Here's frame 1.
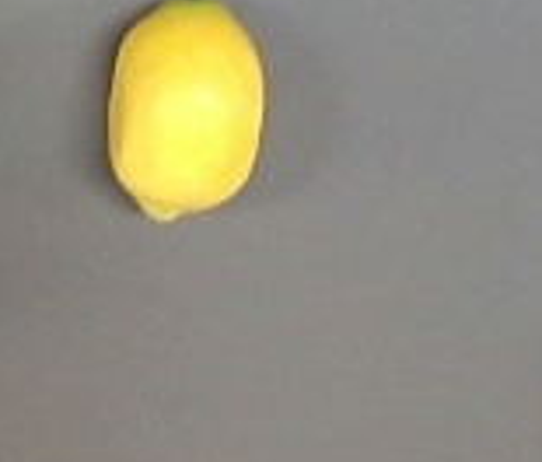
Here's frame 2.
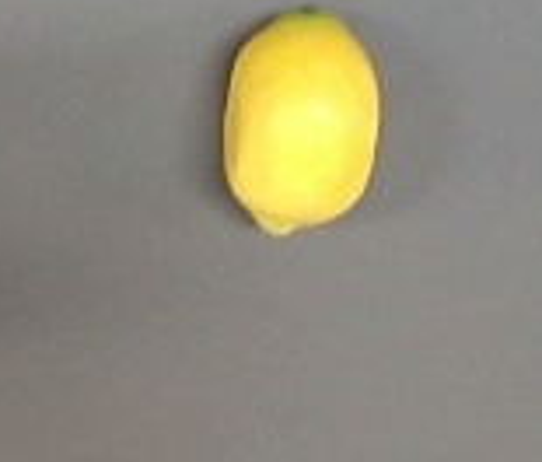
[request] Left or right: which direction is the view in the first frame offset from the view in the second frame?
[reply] Right
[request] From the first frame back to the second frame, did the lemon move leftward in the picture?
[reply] No
